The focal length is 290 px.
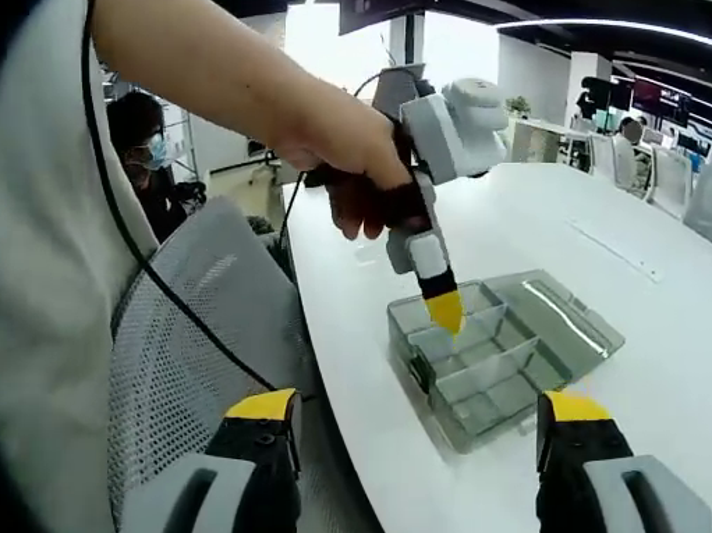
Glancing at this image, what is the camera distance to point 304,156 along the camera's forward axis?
194 millimetres

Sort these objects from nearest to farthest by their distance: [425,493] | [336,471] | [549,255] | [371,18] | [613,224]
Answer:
[425,493] → [336,471] → [549,255] → [613,224] → [371,18]

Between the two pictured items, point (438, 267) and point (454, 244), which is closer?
point (438, 267)

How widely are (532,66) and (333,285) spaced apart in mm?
6133

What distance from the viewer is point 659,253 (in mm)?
395

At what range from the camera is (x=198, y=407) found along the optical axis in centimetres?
16.7

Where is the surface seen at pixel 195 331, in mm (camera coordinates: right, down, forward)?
(-130, 51, 206)

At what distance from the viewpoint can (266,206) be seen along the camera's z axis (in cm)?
277.4

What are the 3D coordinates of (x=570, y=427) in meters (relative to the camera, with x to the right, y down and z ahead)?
(0.062, 0.051, 0.061)

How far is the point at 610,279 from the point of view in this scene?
13.95 inches

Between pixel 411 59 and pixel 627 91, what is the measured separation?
359.9 cm

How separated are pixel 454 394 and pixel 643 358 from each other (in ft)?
0.862

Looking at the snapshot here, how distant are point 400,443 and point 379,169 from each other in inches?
8.55

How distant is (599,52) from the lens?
2885mm

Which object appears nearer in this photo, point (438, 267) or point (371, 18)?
point (438, 267)

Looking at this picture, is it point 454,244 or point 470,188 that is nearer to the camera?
point 454,244

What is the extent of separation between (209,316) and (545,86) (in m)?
6.472

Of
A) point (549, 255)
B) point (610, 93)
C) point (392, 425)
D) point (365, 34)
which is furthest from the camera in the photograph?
point (365, 34)

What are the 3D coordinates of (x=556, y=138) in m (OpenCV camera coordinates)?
(2.920, -1.973, 3.346)

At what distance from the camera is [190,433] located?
0.470 ft

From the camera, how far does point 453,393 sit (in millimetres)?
228

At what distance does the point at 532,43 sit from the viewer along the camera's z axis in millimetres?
3598

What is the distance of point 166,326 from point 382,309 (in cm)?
25.0
